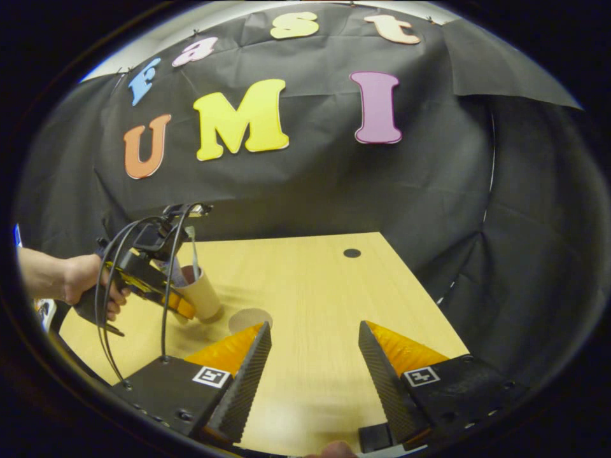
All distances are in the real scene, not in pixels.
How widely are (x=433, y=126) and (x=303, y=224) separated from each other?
2.041ft

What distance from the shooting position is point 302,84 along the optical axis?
0.505 meters

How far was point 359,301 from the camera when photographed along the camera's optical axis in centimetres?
40.3

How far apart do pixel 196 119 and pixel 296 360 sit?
0.846 meters

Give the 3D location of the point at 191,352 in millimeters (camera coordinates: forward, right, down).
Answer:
(272, -222, 262)

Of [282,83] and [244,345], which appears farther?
[282,83]

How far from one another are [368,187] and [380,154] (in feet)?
0.435

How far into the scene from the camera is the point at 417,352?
83 mm

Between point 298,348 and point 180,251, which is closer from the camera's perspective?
point 298,348

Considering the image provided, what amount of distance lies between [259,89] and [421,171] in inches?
24.92

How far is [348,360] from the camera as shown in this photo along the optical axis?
262 millimetres

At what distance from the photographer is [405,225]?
672mm

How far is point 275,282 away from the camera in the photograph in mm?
495

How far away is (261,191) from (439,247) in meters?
0.698

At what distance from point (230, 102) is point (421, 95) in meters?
0.657

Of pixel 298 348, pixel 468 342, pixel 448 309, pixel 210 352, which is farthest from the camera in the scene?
pixel 448 309

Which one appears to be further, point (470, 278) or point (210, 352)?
point (470, 278)

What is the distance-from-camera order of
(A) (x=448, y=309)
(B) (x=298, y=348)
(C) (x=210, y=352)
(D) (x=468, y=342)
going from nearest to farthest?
1. (C) (x=210, y=352)
2. (B) (x=298, y=348)
3. (D) (x=468, y=342)
4. (A) (x=448, y=309)

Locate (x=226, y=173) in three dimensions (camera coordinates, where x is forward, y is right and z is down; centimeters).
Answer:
(63.3, -26.8, -21.2)

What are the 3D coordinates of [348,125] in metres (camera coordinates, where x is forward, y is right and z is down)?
(0.547, 0.127, -0.365)

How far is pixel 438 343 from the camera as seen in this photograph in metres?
0.249

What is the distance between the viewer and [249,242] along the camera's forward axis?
0.725 m

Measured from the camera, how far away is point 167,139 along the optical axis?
0.576m
